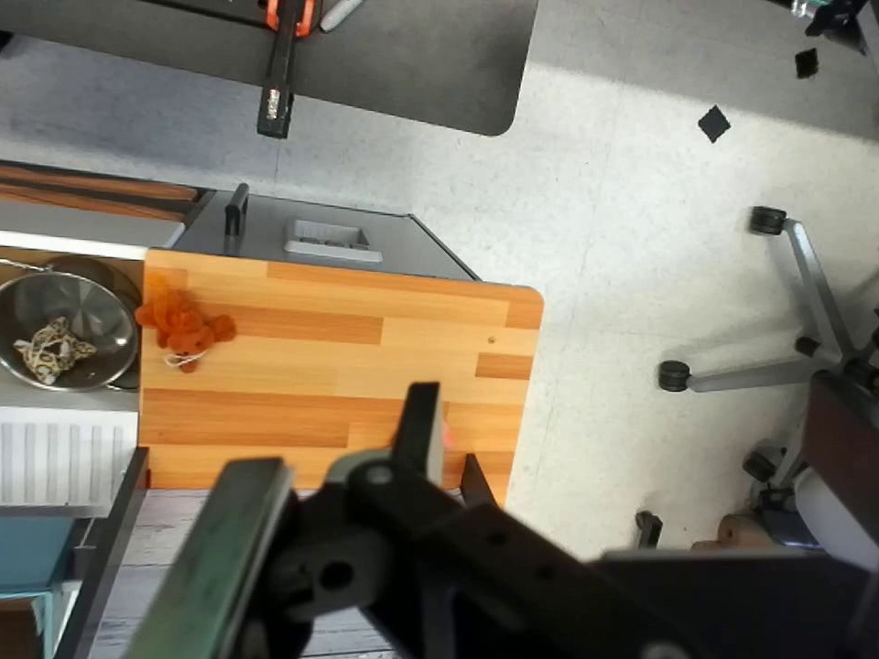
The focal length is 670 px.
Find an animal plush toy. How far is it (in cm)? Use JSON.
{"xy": [189, 332], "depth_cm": 59.0}
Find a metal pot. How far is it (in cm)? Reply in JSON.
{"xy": [74, 289], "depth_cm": 65.7}
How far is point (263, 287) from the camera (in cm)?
63.2
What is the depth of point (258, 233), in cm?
78.4
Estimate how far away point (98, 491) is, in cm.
64.7
